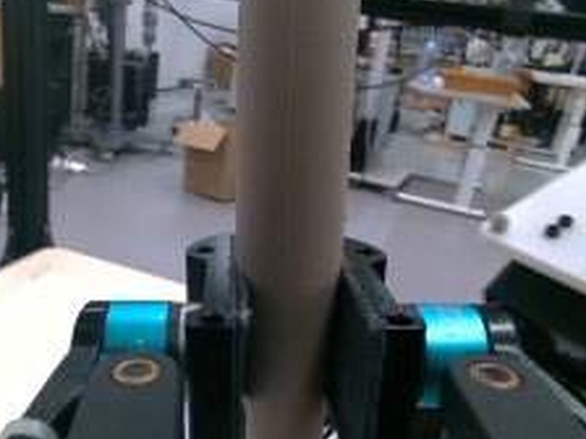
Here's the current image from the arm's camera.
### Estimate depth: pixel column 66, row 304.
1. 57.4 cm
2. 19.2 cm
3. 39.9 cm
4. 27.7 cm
1.

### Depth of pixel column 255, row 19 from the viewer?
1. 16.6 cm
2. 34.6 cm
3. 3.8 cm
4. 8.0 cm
4.

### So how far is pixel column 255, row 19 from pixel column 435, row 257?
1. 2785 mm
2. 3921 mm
1.

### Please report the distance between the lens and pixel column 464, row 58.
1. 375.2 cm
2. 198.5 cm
1.

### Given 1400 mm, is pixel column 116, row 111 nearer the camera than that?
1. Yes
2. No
2.

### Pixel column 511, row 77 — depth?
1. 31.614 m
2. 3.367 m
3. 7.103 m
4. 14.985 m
2.

